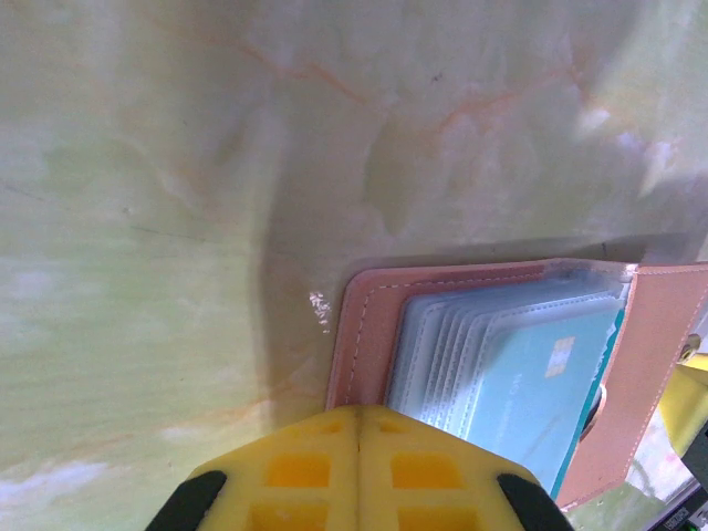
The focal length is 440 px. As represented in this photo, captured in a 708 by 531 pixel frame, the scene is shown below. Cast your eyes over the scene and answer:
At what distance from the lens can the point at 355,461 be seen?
0.07m

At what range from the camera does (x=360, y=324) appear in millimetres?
86

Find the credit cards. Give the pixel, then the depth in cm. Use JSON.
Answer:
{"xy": [531, 377], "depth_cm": 10.1}

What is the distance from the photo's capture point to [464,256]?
0.10 m

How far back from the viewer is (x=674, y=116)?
0.13 metres

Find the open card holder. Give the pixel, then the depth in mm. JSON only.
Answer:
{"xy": [371, 322], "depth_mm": 86}

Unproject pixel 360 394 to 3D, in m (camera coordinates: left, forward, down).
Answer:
(-0.001, 0.091, 0.027)

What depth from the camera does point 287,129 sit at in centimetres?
6.6

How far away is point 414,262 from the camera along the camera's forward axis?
3.57 inches

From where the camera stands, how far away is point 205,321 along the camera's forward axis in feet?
0.23

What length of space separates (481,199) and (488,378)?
0.04 meters

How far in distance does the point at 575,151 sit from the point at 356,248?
0.220 ft

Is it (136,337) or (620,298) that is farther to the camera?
(620,298)

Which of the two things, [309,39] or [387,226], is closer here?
[309,39]

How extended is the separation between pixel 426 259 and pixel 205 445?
0.06 metres

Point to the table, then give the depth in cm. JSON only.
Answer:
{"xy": [167, 165], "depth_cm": 5.8}

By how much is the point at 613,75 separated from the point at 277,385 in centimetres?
10.8

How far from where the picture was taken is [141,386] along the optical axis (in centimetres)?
6.7

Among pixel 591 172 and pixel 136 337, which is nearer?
pixel 136 337

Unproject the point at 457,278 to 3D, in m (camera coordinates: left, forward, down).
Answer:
(-0.023, 0.096, 0.003)
